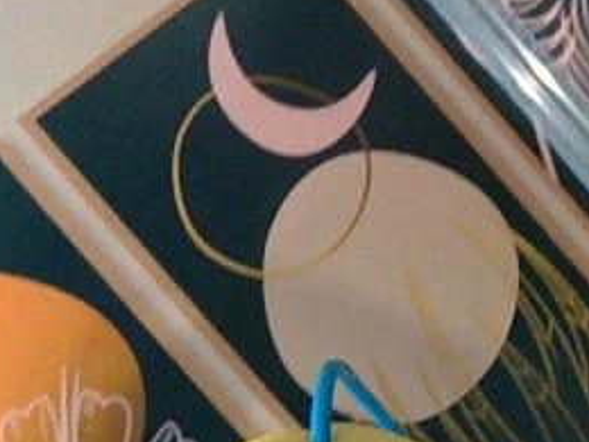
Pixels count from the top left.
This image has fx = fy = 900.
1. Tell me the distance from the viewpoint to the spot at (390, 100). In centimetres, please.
86.5 centimetres
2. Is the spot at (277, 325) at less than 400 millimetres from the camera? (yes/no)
no
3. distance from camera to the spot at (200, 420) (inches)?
30.9 inches
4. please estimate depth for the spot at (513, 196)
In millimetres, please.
886 millimetres
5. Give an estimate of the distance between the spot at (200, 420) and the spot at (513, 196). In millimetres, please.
370 millimetres
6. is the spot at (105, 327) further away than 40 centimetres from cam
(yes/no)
yes
